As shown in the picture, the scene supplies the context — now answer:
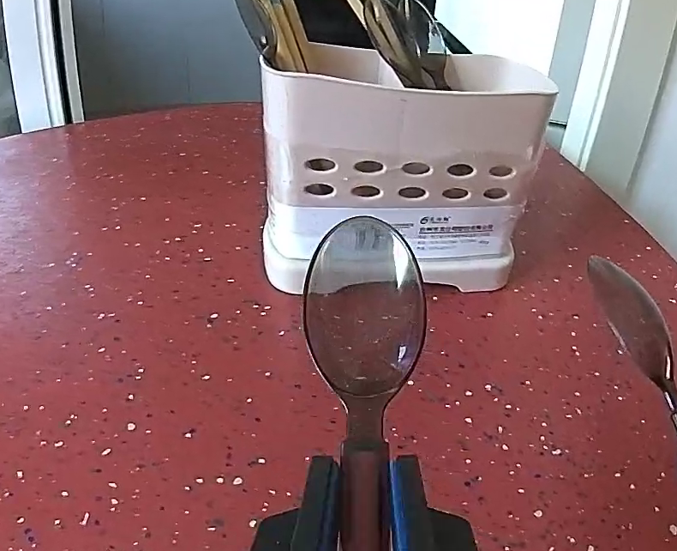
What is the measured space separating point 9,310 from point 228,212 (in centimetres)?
17.0

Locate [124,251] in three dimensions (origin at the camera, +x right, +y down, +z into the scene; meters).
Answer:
(-0.145, -0.018, 0.339)

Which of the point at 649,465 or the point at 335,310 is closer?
the point at 335,310

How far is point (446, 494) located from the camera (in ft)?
0.675

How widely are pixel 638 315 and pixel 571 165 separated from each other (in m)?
0.387

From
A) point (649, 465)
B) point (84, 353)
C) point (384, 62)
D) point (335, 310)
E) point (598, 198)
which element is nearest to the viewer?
point (335, 310)

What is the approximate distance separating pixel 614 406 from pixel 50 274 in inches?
13.90

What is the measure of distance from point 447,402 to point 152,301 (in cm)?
17.7

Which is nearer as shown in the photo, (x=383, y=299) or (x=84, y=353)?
(x=383, y=299)

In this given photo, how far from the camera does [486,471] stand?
0.216 meters

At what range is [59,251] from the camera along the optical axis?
1.109 ft

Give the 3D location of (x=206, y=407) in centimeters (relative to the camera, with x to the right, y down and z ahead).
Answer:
(-6.2, 6.1, 23.8)

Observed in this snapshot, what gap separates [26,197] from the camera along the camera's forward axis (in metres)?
0.403

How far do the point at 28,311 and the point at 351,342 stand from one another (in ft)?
0.822

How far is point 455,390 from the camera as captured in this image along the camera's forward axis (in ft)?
0.833

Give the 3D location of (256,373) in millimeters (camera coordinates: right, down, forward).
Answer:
(-41, 48, 257)

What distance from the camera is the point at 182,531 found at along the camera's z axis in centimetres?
18.6

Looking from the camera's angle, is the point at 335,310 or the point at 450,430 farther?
the point at 450,430

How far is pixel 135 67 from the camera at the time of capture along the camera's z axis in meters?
1.842

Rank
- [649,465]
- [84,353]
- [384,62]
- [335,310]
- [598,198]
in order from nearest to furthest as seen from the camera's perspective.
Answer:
[335,310] → [649,465] → [84,353] → [384,62] → [598,198]

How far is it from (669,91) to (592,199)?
8.25 inches

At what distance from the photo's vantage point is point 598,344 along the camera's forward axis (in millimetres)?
285

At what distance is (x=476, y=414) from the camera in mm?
242
